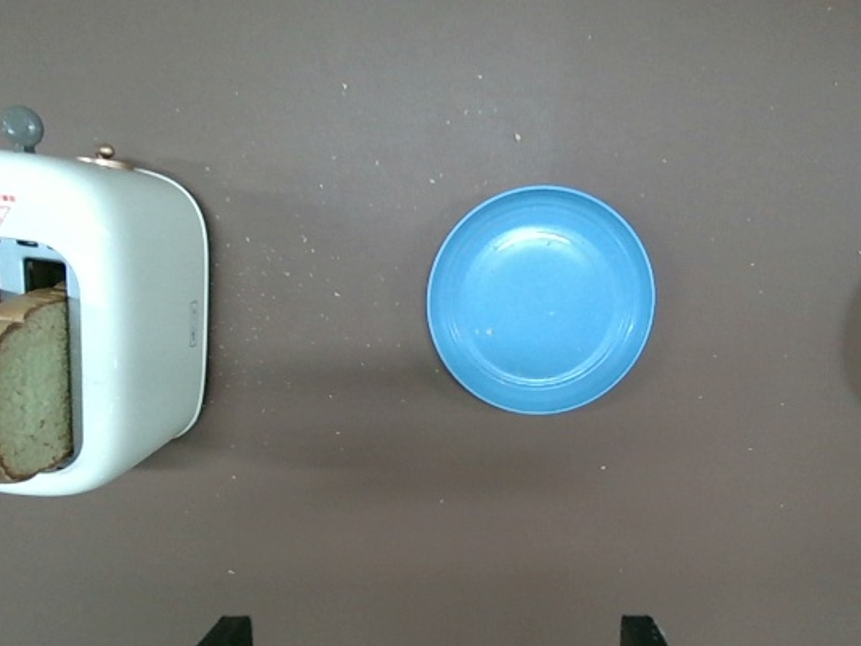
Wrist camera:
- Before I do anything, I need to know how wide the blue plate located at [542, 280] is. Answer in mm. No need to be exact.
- The blue plate located at [542, 280]: about 198 mm.
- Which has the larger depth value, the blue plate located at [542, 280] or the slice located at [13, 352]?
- The blue plate, I'd say.
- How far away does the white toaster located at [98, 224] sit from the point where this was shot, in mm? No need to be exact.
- Around 381 mm.
